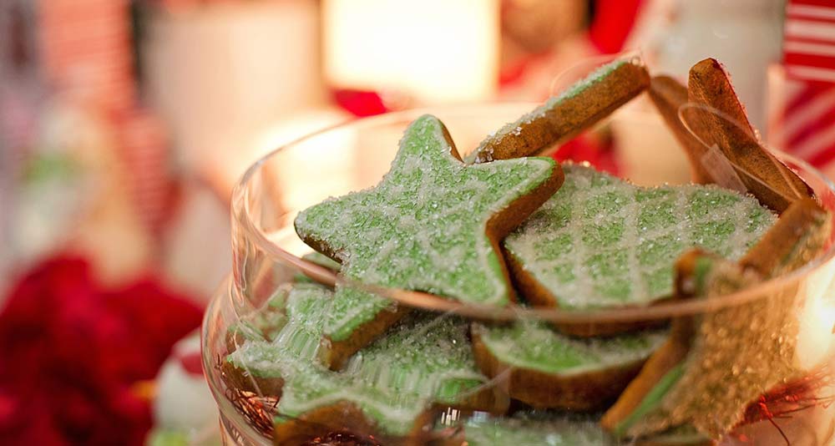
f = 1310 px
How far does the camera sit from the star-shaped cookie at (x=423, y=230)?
Approximately 0.302 m
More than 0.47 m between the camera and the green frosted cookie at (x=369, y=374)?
No
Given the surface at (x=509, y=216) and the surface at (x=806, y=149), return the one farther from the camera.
The surface at (x=806, y=149)
